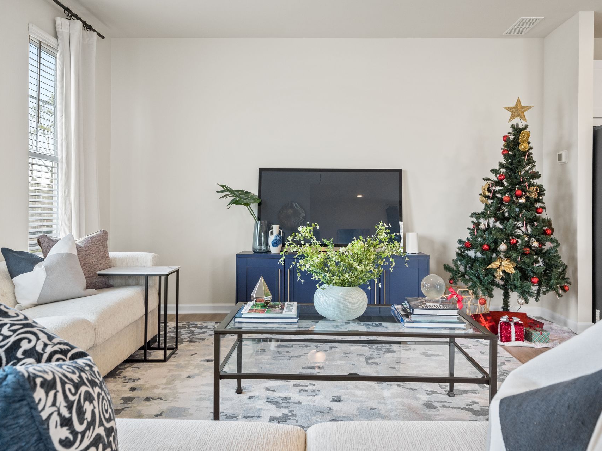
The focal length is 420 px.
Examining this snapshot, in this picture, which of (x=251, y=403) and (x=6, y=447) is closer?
(x=6, y=447)

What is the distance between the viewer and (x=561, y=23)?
3.95 m

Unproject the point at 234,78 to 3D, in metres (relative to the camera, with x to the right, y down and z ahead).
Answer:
(-0.71, -1.57, 4.45)

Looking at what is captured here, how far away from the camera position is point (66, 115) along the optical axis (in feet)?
11.6

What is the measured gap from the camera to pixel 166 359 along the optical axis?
2878mm

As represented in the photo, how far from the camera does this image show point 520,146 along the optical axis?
3715 millimetres

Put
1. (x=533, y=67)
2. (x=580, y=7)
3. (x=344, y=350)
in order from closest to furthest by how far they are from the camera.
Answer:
(x=344, y=350) < (x=580, y=7) < (x=533, y=67)

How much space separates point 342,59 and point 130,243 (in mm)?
2996

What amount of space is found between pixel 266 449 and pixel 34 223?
3.15m

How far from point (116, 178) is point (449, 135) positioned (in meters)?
3.56

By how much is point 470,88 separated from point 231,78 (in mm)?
2529

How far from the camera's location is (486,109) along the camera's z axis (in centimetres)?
434

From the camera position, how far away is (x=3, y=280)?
248 centimetres

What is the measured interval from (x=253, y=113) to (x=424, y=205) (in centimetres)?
206

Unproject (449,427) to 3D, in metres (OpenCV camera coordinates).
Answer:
(0.39, 0.53, 1.07)

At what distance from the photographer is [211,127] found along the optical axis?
4458 mm

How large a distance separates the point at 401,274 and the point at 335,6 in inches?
99.1

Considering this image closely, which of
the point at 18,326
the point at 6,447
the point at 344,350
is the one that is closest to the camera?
the point at 6,447

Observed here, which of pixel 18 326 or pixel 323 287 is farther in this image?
pixel 323 287

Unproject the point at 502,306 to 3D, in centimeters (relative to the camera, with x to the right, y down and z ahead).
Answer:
(193, 77, 391)

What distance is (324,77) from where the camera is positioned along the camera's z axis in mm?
4416

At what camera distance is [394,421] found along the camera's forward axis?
1098 millimetres

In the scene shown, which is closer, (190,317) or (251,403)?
(251,403)
